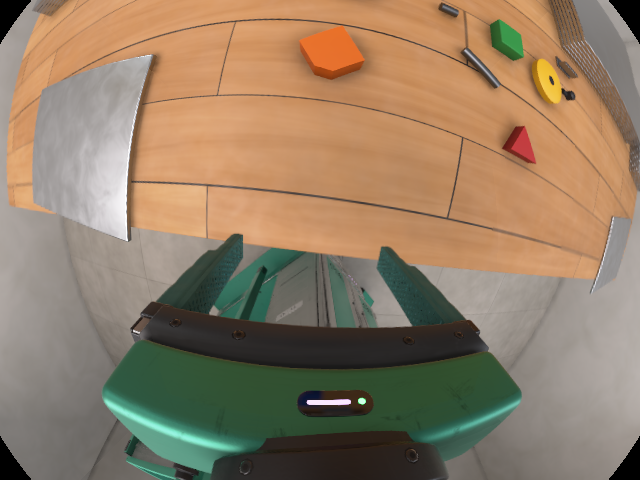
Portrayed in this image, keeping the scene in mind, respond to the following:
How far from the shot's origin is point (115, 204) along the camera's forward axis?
0.254 meters

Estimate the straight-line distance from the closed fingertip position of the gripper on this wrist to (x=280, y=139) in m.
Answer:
0.145

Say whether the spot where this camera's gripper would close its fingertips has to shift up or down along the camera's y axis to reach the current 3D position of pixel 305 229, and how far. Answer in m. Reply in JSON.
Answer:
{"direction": "up", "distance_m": 0.025}

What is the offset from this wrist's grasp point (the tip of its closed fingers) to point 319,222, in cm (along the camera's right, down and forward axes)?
(0.7, -3.3, 7.8)

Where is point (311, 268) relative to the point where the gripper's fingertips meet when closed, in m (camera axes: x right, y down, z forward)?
(-0.018, 0.073, 0.460)

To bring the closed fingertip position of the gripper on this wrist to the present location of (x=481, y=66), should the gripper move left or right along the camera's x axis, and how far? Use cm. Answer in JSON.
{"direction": "right", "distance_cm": 24.0}

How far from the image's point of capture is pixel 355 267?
3.745 ft

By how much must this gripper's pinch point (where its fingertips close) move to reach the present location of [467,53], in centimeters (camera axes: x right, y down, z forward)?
(21.6, -27.5, -1.6)

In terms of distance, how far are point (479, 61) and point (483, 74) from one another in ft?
0.070

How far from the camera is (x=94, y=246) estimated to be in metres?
1.069

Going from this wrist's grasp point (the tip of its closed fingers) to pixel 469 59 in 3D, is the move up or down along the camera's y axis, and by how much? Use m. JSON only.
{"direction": "up", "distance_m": 0.270}

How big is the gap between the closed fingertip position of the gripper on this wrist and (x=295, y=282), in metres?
0.470

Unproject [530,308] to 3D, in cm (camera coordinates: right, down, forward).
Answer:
(190.2, 61.9, 134.6)

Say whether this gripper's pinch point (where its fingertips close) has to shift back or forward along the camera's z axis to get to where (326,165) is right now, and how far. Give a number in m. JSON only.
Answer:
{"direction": "forward", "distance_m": 0.055}

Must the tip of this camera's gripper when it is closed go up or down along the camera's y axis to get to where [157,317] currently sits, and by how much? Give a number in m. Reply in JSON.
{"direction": "down", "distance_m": 0.017}

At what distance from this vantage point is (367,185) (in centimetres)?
27.2

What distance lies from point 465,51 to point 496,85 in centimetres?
6.9

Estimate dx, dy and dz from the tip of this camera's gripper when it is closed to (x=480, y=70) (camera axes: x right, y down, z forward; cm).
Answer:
(24.1, -25.8, -0.5)

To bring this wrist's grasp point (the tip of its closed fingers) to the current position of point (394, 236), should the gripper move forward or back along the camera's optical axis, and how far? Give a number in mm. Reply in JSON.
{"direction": "forward", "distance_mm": 87}
